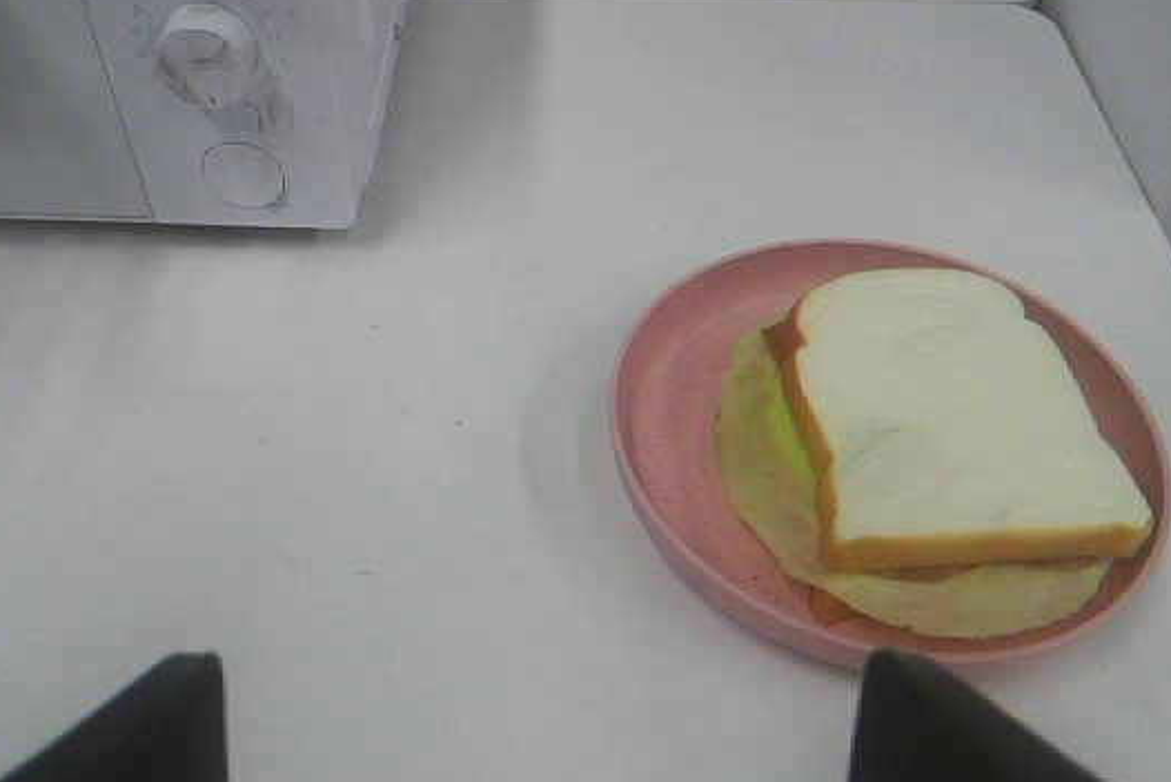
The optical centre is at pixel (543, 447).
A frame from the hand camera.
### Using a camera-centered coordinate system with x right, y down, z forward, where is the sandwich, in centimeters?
[13.0, 0.5, 38.9]

